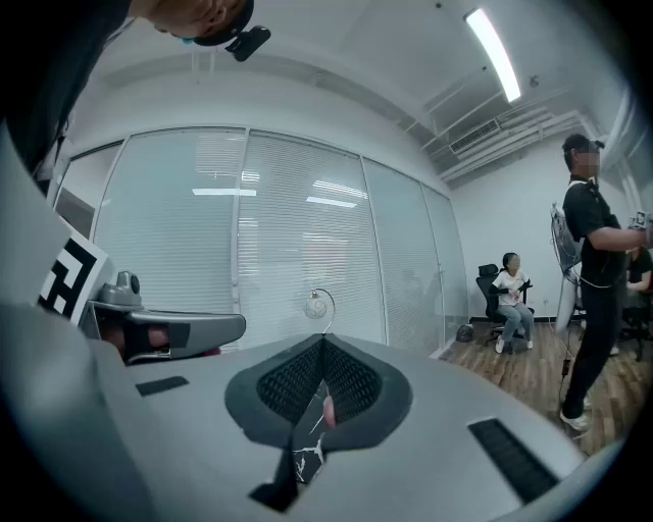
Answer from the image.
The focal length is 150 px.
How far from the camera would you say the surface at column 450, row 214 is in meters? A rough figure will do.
2.2

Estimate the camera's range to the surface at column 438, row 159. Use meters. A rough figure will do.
2.3

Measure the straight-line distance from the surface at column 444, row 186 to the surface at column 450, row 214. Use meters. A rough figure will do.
0.6

